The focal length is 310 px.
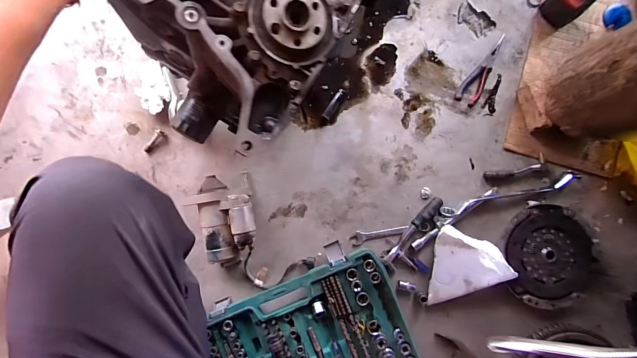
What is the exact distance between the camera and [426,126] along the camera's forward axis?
29.77 inches

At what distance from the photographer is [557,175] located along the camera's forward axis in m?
0.751

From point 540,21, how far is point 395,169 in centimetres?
50.3

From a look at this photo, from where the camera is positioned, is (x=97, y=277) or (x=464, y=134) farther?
(x=464, y=134)

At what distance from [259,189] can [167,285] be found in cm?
38.3

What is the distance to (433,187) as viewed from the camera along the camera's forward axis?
0.752m

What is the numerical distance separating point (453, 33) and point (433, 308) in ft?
2.221

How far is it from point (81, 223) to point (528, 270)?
85.1 cm

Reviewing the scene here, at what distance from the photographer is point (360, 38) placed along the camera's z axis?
0.758 metres

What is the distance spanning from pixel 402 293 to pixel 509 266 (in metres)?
0.244

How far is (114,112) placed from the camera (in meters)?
0.745

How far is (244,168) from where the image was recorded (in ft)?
2.436

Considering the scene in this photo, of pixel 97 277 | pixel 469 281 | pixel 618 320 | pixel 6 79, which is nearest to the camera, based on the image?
pixel 6 79

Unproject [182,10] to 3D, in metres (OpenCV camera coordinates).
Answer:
(-0.140, -0.175, 0.322)

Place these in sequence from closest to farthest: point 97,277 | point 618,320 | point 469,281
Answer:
point 97,277, point 469,281, point 618,320

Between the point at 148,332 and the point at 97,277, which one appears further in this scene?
the point at 148,332

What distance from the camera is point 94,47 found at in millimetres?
751

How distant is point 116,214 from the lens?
334 mm

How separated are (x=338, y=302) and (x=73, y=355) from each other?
49.0 cm

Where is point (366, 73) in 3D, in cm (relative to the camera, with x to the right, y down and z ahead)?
(11.8, -25.6, 75.6)

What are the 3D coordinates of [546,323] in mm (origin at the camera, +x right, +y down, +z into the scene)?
(530, 337, 722)

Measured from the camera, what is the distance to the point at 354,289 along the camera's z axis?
68.9cm

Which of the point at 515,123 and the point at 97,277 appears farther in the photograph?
the point at 515,123
